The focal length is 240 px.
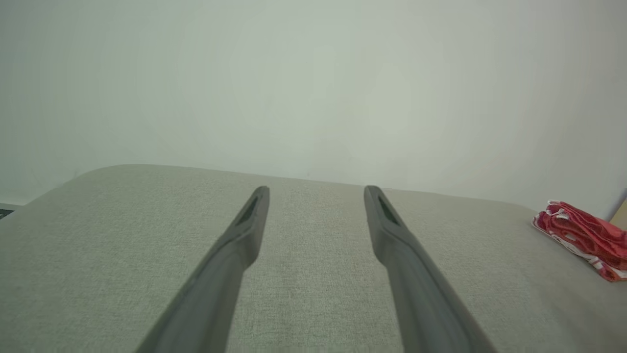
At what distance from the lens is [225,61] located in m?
0.593

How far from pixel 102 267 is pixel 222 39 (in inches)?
21.34

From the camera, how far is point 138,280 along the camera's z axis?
216 mm

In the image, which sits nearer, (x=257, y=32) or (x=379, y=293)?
(x=379, y=293)

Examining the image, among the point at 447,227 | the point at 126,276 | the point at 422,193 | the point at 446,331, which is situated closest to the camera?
the point at 446,331

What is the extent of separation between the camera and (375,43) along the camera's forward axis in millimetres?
613

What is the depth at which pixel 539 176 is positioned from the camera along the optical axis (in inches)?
32.15

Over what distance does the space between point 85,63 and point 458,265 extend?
880mm

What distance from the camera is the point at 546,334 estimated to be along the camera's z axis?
0.768ft

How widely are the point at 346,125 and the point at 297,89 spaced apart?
0.553ft

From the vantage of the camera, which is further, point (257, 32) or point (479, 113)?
point (479, 113)

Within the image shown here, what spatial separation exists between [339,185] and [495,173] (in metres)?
0.642

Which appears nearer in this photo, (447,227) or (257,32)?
(447,227)

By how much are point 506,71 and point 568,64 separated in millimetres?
217

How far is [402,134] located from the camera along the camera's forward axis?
2.324ft

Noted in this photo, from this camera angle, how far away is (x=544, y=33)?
2.069 ft

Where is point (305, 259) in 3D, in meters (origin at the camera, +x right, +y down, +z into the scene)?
(-0.007, 0.102, 0.270)

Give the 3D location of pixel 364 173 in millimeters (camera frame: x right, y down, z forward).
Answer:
(163, 15, 743)

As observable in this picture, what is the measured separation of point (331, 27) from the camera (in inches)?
23.25

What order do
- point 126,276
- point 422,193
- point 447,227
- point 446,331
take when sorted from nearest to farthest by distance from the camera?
point 446,331
point 126,276
point 447,227
point 422,193

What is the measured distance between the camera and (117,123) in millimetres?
620

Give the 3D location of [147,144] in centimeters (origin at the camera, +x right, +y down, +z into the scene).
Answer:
(-45.3, -6.6, 64.7)

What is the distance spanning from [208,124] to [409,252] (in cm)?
66.8
